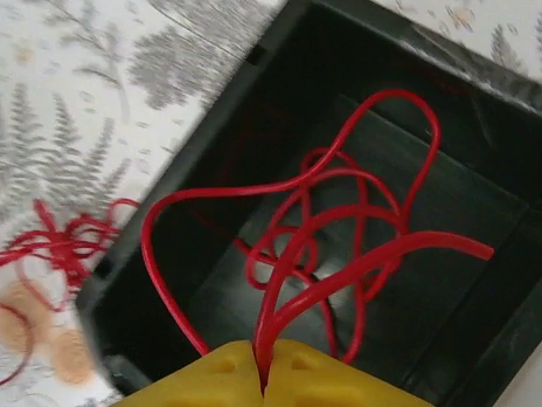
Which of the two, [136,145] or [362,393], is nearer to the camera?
[362,393]

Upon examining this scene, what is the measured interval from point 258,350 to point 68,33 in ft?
0.855

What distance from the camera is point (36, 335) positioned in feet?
0.811

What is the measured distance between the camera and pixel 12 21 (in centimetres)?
28.7

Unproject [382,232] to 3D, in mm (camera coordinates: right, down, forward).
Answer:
(50, 13, 207)

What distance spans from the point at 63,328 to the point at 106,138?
0.106 metres

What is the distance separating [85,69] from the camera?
266 mm

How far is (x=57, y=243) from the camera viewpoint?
24.2 centimetres

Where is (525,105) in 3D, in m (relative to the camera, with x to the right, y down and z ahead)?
(0.072, -0.028, 0.129)

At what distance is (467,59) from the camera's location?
0.134m

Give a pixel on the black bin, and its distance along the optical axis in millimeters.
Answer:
[217, 157], 160 millimeters

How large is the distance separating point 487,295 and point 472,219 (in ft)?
0.129

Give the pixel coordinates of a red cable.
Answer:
(393,250)

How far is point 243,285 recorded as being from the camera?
0.721 ft

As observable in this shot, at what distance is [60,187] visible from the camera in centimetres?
25.8

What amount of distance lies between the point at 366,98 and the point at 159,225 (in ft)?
0.325

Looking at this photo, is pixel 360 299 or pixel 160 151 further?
pixel 160 151

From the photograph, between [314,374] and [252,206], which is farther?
[252,206]

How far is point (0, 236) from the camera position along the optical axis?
0.263 meters
